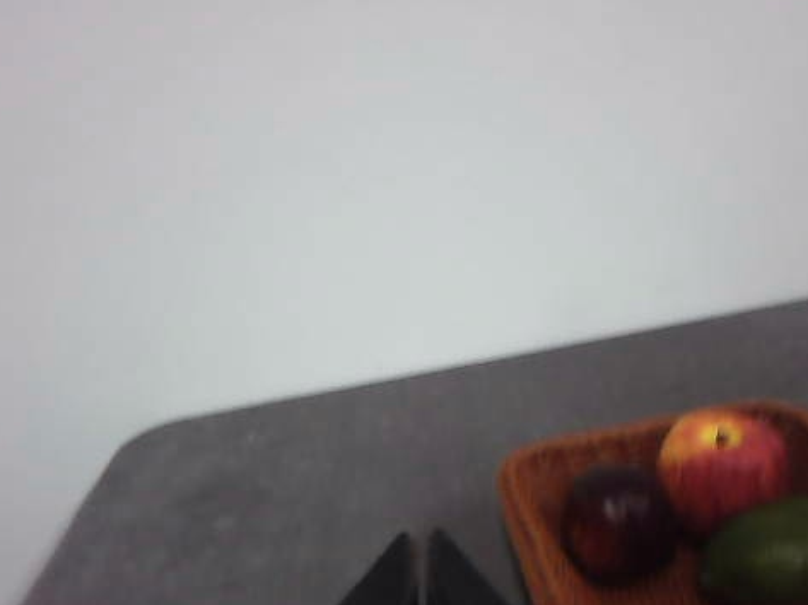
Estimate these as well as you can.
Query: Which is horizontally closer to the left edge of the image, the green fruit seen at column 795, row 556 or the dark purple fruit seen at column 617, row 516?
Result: The dark purple fruit
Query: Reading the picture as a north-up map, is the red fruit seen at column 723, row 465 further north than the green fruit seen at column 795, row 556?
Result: Yes
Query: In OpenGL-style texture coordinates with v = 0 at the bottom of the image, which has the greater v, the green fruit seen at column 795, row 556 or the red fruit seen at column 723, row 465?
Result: The red fruit
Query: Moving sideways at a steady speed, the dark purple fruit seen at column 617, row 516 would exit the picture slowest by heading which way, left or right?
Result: Left
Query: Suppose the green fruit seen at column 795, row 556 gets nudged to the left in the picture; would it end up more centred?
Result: Yes
